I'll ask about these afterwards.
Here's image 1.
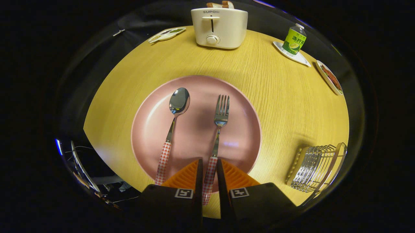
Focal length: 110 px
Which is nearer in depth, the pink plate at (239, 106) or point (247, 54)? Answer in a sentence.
Comparing the pink plate at (239, 106) with point (247, 54), the nearer to the camera is the pink plate at (239, 106).
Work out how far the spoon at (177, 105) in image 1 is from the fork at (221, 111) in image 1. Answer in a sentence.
The spoon at (177, 105) in image 1 and the fork at (221, 111) in image 1 sit about 2.8 inches from each other.
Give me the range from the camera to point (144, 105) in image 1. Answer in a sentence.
The distance between the lens and point (144, 105) in image 1 is 6.4 inches.
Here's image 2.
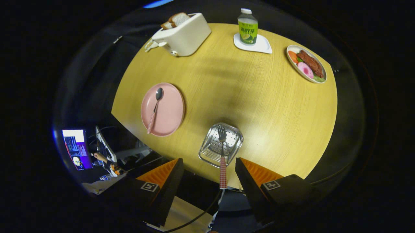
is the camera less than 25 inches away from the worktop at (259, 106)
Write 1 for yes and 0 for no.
1
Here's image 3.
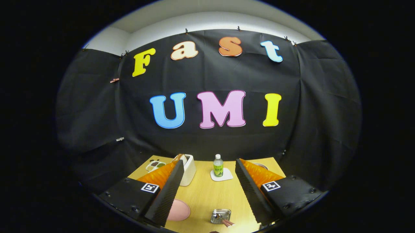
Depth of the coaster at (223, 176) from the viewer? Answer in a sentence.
The coaster at (223, 176) appears at a camera distance of 24.7 inches.
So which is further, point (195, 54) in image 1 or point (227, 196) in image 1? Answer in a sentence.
Comparing point (227, 196) in image 1 and point (195, 54) in image 1, the more distant object is point (195, 54) in image 1.
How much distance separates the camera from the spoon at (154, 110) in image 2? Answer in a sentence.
The spoon at (154, 110) in image 2 sits 14.3 inches from the camera.
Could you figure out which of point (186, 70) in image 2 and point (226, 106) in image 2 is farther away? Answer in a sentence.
Seen from the camera, of point (186, 70) in image 2 and point (226, 106) in image 2 the further one is point (186, 70) in image 2.
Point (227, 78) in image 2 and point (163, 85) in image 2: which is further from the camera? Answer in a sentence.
When point (227, 78) in image 2 and point (163, 85) in image 2 are compared by camera distance, the farther is point (163, 85) in image 2.
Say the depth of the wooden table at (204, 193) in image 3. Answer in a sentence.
The wooden table at (204, 193) in image 3 sits 18.8 inches from the camera.
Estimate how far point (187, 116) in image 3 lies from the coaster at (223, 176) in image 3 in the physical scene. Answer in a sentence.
The vector from the coaster at (223, 176) in image 3 to point (187, 116) in image 3 has a length of 23.0 inches.
